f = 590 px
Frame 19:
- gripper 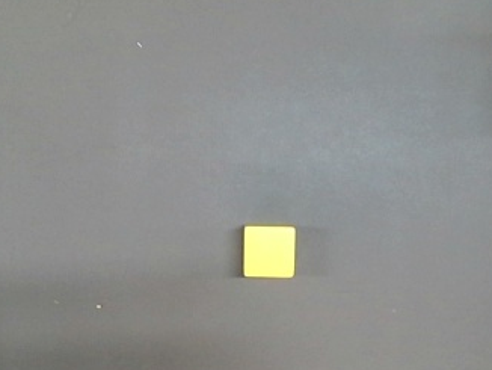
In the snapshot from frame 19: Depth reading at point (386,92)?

615 mm

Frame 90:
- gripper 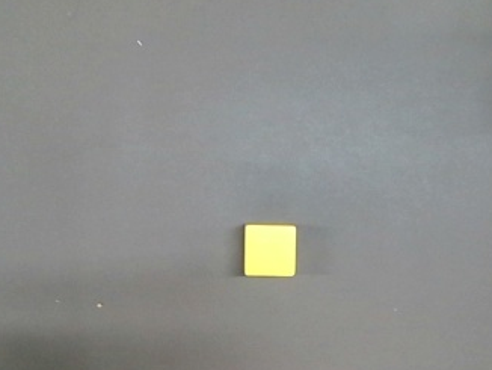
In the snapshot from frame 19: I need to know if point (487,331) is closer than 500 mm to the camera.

nope

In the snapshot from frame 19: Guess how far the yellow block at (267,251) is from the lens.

562 mm

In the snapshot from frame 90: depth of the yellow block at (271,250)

561 mm

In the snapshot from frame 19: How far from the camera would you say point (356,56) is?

616 mm

